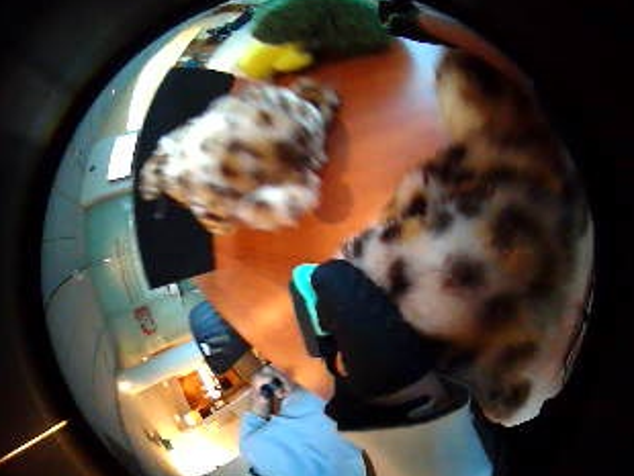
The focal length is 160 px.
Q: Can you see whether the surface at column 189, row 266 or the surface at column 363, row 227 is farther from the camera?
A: the surface at column 189, row 266
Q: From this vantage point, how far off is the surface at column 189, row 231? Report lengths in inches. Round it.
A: about 9 in
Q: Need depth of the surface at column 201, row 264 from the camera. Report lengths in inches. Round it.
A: about 10 in
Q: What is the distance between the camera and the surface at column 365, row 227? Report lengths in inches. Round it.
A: about 4 in
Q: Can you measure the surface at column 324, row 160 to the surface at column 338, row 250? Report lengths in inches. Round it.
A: about 3 in
